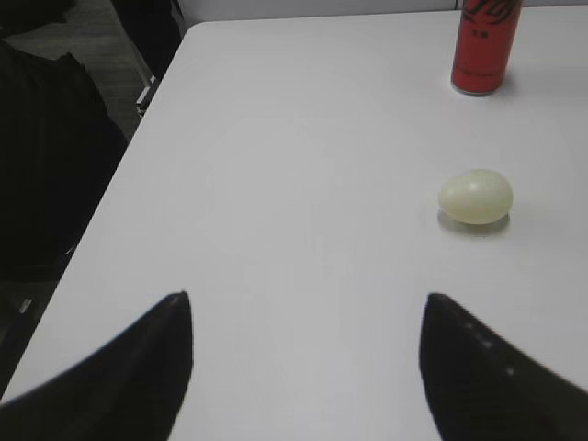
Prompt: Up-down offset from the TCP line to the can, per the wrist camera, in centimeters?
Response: Up: 6.0 centimetres.

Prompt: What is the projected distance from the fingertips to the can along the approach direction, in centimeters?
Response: 36.9 centimetres.

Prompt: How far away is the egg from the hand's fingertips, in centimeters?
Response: 27.1 centimetres.

